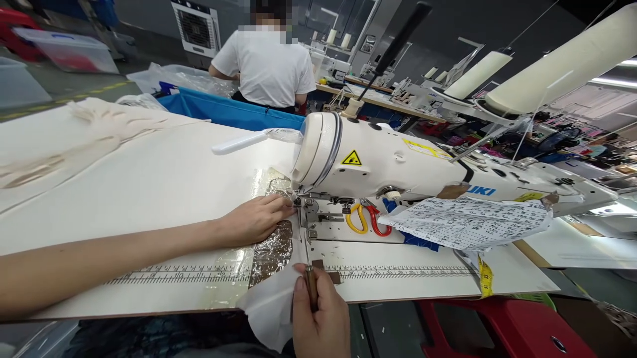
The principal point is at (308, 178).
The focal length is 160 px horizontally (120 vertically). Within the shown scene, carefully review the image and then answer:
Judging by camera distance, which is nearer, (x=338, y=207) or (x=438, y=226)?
(x=438, y=226)

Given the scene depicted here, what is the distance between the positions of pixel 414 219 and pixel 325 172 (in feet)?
0.712

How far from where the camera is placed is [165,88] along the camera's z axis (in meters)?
0.621

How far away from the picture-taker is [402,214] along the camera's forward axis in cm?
25.3

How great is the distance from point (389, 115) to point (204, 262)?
2148 mm

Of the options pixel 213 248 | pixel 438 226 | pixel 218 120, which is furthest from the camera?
pixel 218 120

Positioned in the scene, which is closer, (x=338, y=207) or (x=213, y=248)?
(x=213, y=248)

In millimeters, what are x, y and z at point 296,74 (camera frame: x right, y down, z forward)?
(-60, -722, 822)

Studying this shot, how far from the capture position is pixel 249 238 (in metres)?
0.240

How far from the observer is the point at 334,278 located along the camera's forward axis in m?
0.255

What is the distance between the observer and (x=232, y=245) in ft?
0.764

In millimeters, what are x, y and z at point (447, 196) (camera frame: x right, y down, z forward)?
(177, 29, 200)

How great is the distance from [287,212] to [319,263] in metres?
0.124

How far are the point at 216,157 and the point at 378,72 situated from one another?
374mm

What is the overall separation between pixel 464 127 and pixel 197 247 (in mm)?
5021

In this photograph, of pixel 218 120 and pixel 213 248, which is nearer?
pixel 213 248

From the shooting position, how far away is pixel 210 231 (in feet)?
0.715

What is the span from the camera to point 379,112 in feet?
5.862

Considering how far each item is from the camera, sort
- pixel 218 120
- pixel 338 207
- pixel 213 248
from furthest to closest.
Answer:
pixel 218 120 > pixel 338 207 > pixel 213 248

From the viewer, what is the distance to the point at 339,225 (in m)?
0.336

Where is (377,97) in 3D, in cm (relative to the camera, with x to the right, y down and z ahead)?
(61.7, -97.9, 141.6)

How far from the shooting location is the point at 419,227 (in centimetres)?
28.9

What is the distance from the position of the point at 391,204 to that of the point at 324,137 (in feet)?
1.197
